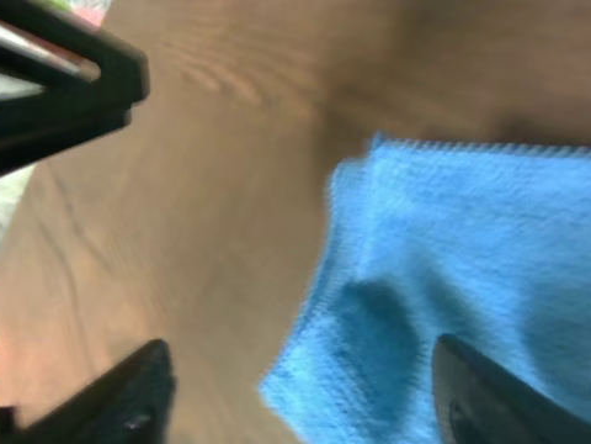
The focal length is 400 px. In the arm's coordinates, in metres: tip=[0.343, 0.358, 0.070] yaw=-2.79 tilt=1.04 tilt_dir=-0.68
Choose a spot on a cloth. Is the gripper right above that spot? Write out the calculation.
Cloth: pixel (510, 246)
Going straight down, the gripper lands at: (373, 373)
Offset right in the image: about 0.043 m
Offset up in the image: about 0.031 m
Image right, in the arm's axes = (cos(yaw), sin(yaw)) = (cos(-2.79), sin(-2.79)) = (-0.939, -0.344)
Image up, in the arm's axes = (-sin(yaw), cos(yaw)) = (0.344, -0.939)
Move = offset right * image right + offset up * image up = 0.043 * (-0.939, -0.344) + 0.031 * (0.344, -0.939) = (-0.030, -0.044) m
Goal = tip + move = (0.343, 0.358) + (-0.030, -0.044) = (0.313, 0.314) m
Length of the move = sqrt((-0.030)^2 + (-0.044)^2) = 0.053 m
Lined up (within 0.02 m)? 0.053 >= 0.02, so no
